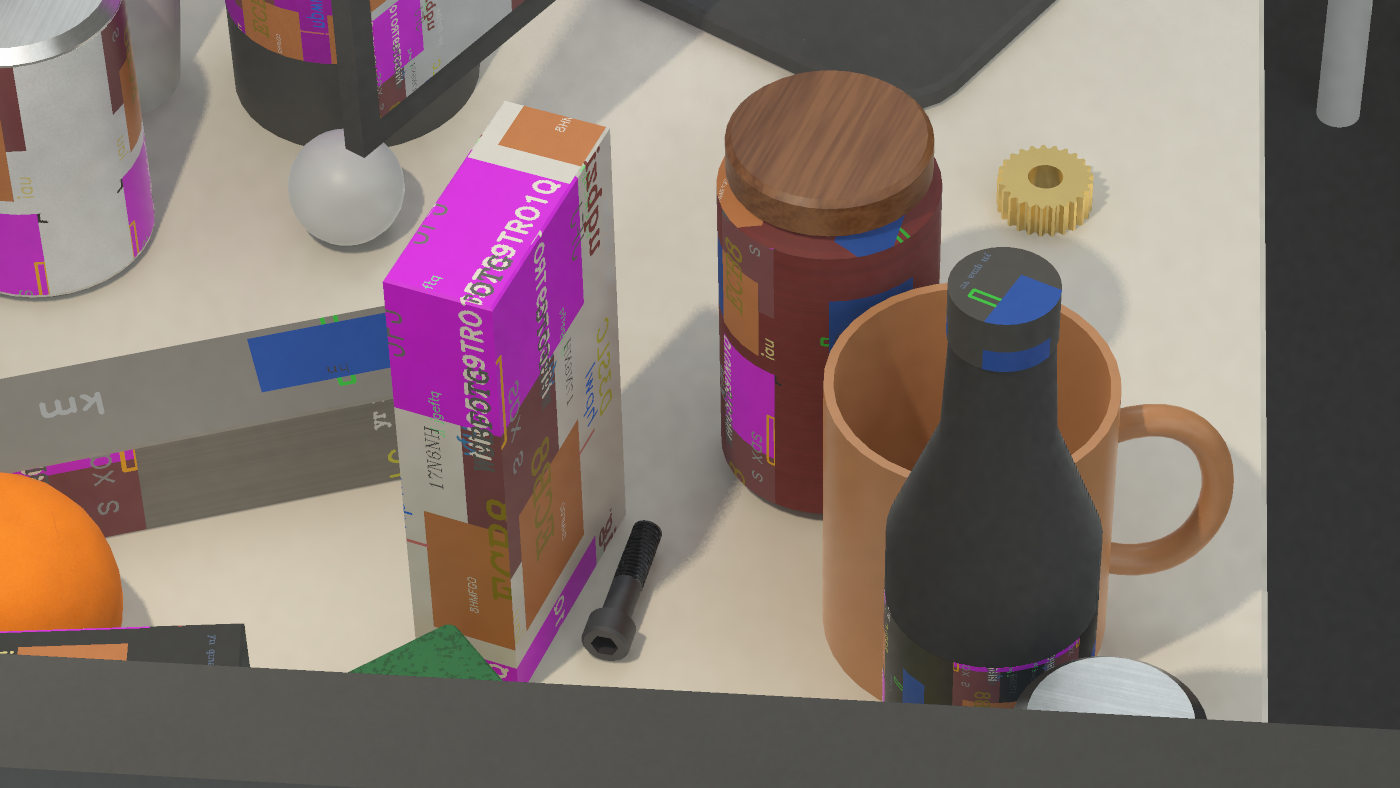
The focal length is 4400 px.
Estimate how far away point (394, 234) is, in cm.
151.2
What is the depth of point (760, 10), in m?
1.580
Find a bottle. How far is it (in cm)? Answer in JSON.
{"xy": [992, 506], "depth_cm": 118.1}
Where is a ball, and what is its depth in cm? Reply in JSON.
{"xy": [345, 190], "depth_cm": 148.1}
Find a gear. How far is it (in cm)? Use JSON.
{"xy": [1044, 190], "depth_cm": 150.4}
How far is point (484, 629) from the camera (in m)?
1.341
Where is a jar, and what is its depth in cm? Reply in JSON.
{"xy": [812, 256], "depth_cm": 132.8}
